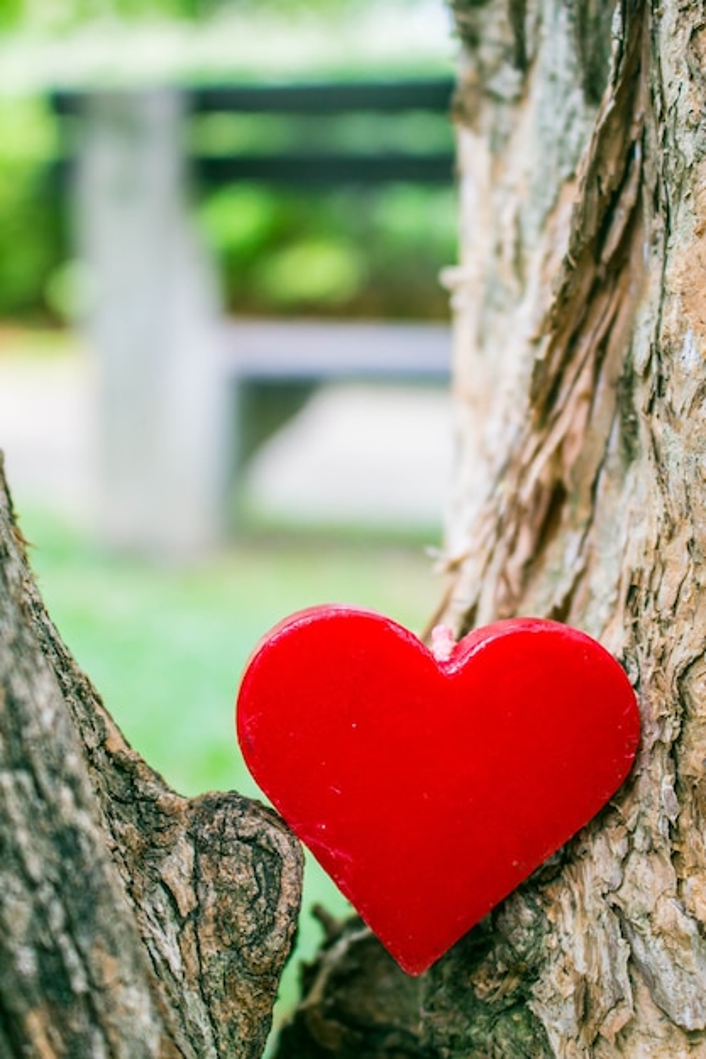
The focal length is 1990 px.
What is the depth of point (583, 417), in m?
1.863
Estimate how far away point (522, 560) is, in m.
1.897
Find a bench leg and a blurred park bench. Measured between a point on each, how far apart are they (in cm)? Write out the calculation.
Bench leg: at (151, 332), depth ≈ 344.5 cm
Blurred park bench: at (175, 285), depth ≈ 346.4 cm
Offset in the image plane ≈ 9.3 cm
Depth offset = 346.4 − 344.5 = 1.9 cm
Total distance = √(offset in the image plane² + depth offset²) = √(9.3² + 1.9²) = 9.5 cm
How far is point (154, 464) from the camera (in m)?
3.478
